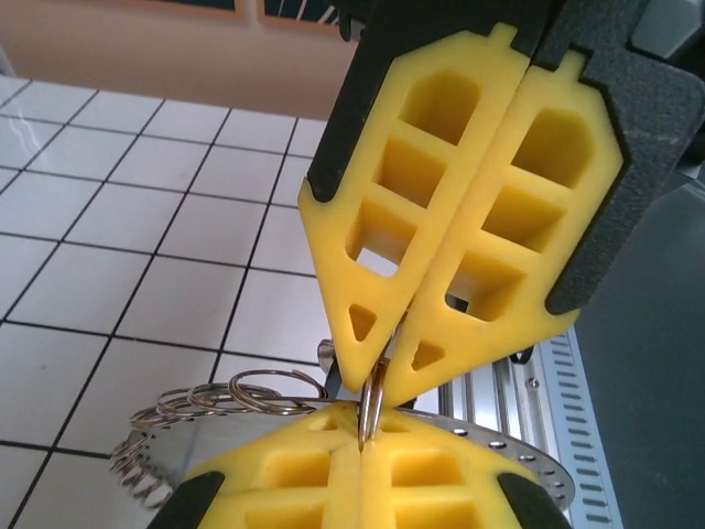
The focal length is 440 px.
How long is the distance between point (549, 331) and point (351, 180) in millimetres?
42

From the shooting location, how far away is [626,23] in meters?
0.064

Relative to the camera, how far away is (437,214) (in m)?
0.072

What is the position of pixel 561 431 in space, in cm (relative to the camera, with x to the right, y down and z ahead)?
(18.2, 14.2, 37.2)

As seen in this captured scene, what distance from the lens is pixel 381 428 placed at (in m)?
0.081

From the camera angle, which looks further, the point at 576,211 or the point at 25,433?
the point at 25,433

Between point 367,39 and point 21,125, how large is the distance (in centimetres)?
68.7

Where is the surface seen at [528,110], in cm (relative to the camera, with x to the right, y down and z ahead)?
(2.8, -2.5, 6.8)

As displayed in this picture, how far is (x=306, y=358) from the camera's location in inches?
15.55

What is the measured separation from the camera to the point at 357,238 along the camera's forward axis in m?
0.085

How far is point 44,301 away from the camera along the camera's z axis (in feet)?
1.337

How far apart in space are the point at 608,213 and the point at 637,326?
1.532 ft

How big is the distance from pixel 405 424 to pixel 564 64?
6.6 cm

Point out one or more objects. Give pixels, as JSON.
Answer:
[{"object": "keyring", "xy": [221, 398]}]

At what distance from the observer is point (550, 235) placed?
0.234ft

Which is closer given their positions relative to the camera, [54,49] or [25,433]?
[25,433]

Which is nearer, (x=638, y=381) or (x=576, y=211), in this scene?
(x=576, y=211)

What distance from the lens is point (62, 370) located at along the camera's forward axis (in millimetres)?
366
